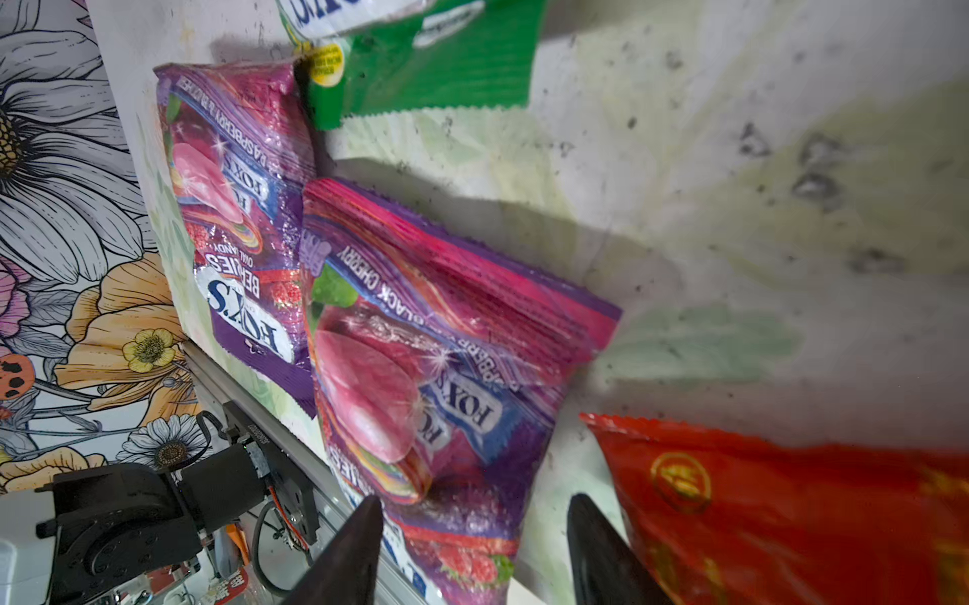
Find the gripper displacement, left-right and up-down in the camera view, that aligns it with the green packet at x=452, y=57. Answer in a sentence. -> Centering the claw on the green packet at x=452, y=57 means moving it 0.6 centimeters to the left and 10.3 centimeters up.
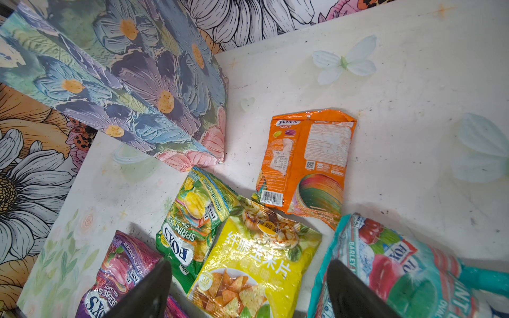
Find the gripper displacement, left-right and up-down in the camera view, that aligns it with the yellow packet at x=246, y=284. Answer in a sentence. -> Centering the claw on the yellow packet at x=246, y=284 means moving it 0.5 centimeters to the left and 13.9 centimeters down.
